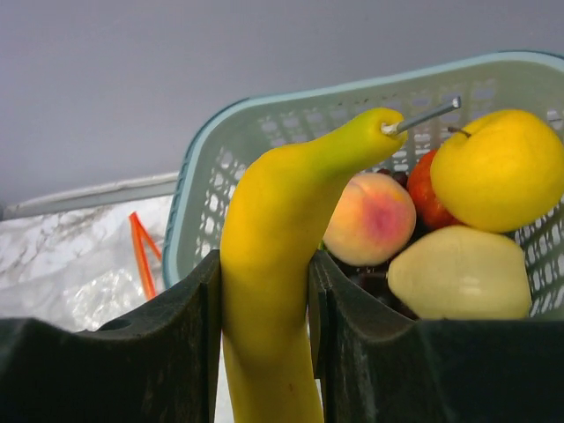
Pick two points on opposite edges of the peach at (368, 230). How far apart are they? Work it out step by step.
Actual size ≈ 7.7 cm
Edges: (353, 264), (393, 179)
Apparent size = sqrt((393 - 353)^2 + (264 - 179)^2) = 94 px
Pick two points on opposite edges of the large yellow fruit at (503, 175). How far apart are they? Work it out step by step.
Actual size ≈ 7.4 cm
Edges: (468, 124), (534, 219)
Apparent size = sqrt((534 - 468)^2 + (219 - 124)^2) = 116 px
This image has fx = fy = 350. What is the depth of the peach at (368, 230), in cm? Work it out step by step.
Depth = focal length * actual size / apparent size = 350 * 7.7 / 94 = 28.7 cm
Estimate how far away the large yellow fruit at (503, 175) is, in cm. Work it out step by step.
Depth = focal length * actual size / apparent size = 350 * 7.4 / 116 = 22.3 cm
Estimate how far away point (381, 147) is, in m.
0.115
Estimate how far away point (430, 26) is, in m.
0.299
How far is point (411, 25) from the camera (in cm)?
29.9
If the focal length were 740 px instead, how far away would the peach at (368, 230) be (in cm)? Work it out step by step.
Depth = focal length * actual size / apparent size = 740 * 7.7 / 94 = 60.6 cm
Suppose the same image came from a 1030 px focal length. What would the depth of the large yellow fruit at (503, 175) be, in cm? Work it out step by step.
Depth = focal length * actual size / apparent size = 1030 * 7.4 / 116 = 65.7 cm
